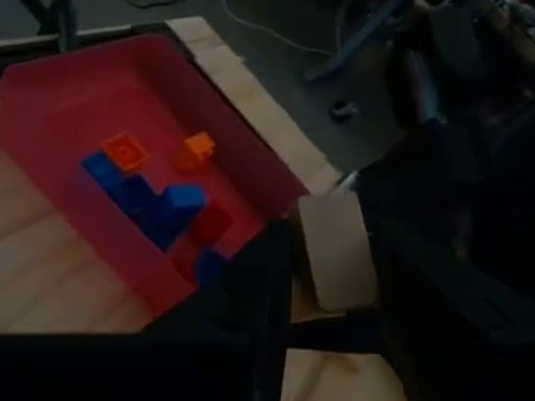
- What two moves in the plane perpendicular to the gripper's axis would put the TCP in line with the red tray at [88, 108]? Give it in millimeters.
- Left: 209 millimeters, then down: 47 millimeters
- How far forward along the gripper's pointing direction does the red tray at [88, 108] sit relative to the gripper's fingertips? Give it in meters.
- About 0.337 meters
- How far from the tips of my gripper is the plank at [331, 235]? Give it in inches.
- About 0.5 inches
